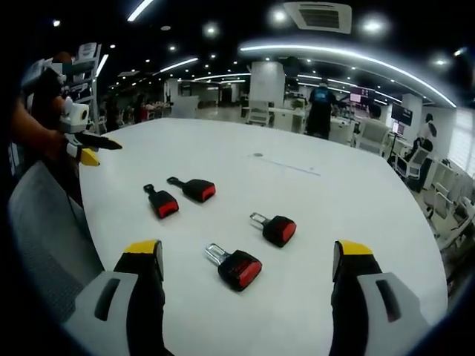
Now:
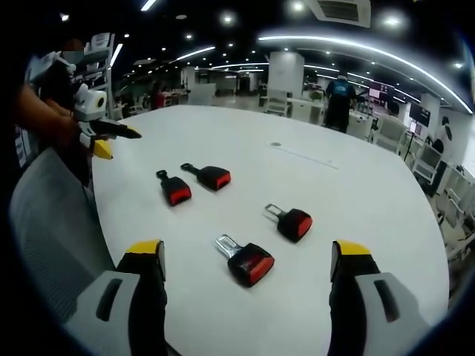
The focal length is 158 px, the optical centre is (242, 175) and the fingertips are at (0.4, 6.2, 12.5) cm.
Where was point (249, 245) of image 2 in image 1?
[236, 251]
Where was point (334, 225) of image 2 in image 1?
[320, 228]
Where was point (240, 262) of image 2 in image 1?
[229, 268]
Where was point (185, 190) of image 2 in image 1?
[172, 203]
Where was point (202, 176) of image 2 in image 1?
[188, 189]
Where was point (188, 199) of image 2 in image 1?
[176, 211]
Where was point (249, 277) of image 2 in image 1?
[238, 282]
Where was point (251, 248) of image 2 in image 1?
[239, 254]
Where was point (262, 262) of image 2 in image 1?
[250, 267]
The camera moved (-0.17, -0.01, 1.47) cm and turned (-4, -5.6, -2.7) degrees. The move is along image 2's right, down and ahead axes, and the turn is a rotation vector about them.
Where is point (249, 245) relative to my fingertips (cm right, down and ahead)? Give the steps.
Match in image 1: (236, 251)
Lens distortion: small
With the camera's turn undone = (236, 251) rotated by (4, 5.6, 2.7) degrees = (248, 238)
Parallax in y = 238 - 245 = -7 px, too small to triangulate
Estimated depth ~ 20.4 cm
Right of the camera ~ 1.0 cm
Down from the camera ~ 9.7 cm
Offset = (right, down, depth) - fingertips = (1.0, 9.7, 20.4) - (0.4, 6.2, 12.5) = (0.6, 3.5, 7.9) cm
Between the fingers? no
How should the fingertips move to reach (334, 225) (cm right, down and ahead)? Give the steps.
Match in image 1: (320, 228)
Lens distortion: too large to triangulate
Estimated depth ~ 27.1 cm
Right of the camera ~ 18.9 cm
Down from the camera ~ 10.1 cm
Offset = (right, down, depth) - fingertips = (18.9, 10.1, 27.1) - (0.4, 6.2, 12.5) = (18.5, 3.9, 14.6) cm
Between the fingers? no
